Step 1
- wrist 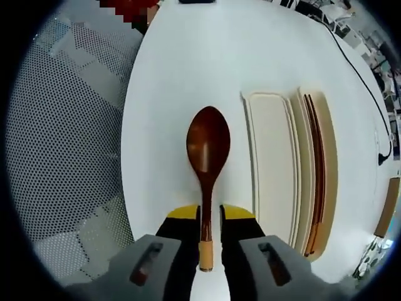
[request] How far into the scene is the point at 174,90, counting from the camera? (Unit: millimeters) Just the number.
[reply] 141
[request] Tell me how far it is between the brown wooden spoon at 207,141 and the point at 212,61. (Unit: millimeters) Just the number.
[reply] 108
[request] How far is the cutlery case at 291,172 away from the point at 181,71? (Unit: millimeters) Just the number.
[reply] 178
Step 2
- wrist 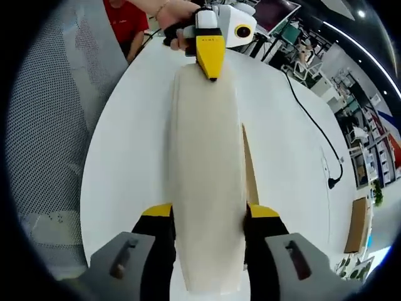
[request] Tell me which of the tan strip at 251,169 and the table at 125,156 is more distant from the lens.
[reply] tan strip
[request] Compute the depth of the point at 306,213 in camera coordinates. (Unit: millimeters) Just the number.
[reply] 210
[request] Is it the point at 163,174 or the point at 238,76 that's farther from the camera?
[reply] point at 238,76
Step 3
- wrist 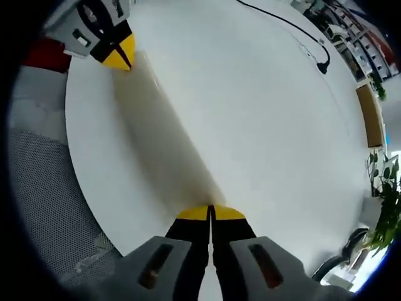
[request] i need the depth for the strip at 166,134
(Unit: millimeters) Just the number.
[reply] 155
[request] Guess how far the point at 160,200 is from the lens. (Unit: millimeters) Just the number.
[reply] 144
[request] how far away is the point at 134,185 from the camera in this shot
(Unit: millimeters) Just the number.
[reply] 143
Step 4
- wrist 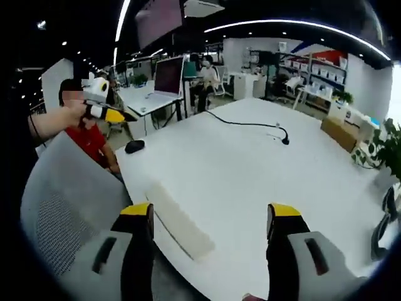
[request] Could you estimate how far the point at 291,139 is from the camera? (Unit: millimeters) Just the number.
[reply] 552
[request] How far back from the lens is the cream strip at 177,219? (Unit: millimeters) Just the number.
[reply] 291
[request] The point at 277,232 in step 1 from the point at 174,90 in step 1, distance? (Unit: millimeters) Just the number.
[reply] 206
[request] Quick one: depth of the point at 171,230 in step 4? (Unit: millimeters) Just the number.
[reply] 265
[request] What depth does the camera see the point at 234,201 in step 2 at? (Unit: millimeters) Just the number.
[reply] 88
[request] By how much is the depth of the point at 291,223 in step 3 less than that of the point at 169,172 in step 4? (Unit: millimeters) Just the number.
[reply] 274
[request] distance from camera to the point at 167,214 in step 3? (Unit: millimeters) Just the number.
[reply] 143
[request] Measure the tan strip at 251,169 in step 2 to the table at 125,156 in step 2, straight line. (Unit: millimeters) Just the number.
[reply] 186
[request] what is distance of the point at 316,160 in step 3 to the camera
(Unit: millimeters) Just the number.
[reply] 179
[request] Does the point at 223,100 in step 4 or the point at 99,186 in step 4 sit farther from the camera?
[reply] point at 223,100 in step 4
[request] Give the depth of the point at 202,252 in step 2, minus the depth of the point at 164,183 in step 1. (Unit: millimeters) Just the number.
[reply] -50
